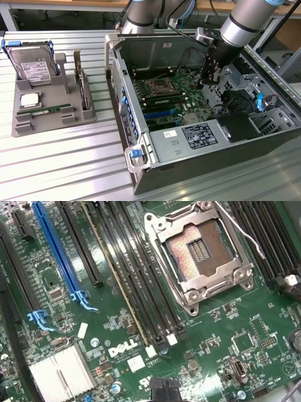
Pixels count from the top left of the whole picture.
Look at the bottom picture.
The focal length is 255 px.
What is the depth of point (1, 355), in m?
0.230
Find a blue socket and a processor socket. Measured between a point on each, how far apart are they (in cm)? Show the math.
Blue socket: at (56, 248), depth ≈ 22.6 cm
Processor socket: at (198, 248), depth ≈ 23.2 cm
Gap across the image ≈ 12.7 cm
Depth gap = 23.2 − 22.6 = 0.6 cm
Total distance = √(gap across the image² + depth gap²) = √(12.7² + 0.6²) = 12.7 cm
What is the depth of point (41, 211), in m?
0.224
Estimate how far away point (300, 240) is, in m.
0.234
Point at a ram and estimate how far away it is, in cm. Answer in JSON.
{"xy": [115, 275], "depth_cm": 22.1}
